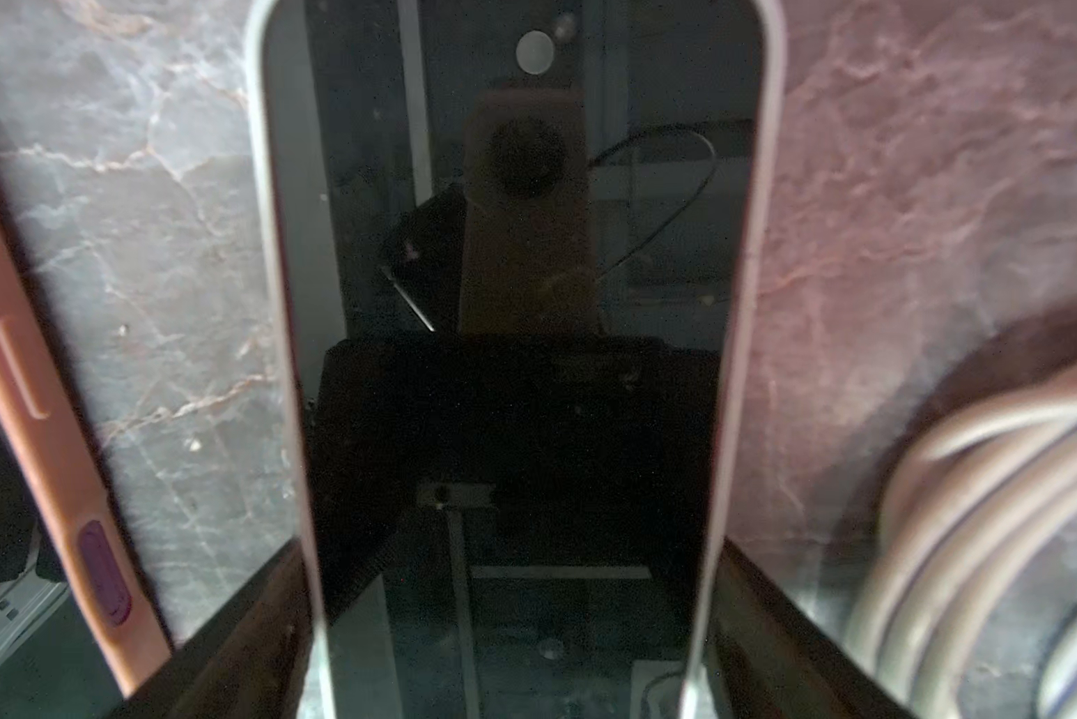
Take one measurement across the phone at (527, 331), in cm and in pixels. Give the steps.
Physical size: about 8.2 cm
Endpoints: (279, 331), (749, 331)
Apparent size = 749 - 279 = 470 px
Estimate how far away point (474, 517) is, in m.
0.086
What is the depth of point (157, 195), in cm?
8.3
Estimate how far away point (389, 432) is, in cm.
8.4
